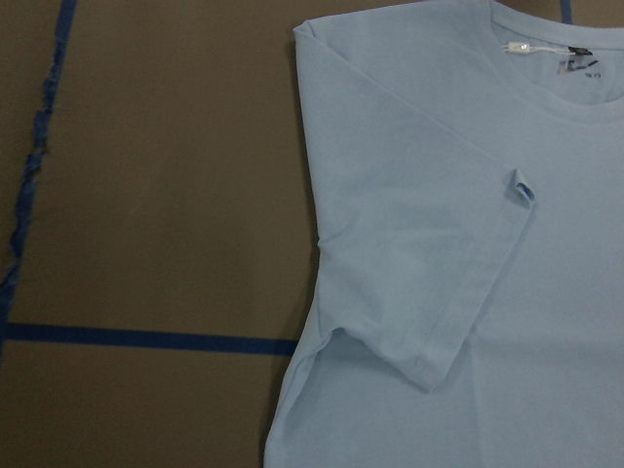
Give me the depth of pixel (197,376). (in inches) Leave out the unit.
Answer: 11
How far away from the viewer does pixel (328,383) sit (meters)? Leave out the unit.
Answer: 0.28
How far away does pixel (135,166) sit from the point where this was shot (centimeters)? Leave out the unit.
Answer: 30
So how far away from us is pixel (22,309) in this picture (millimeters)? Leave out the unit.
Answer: 268
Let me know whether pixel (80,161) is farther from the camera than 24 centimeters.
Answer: Yes
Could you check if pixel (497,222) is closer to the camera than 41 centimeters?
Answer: Yes
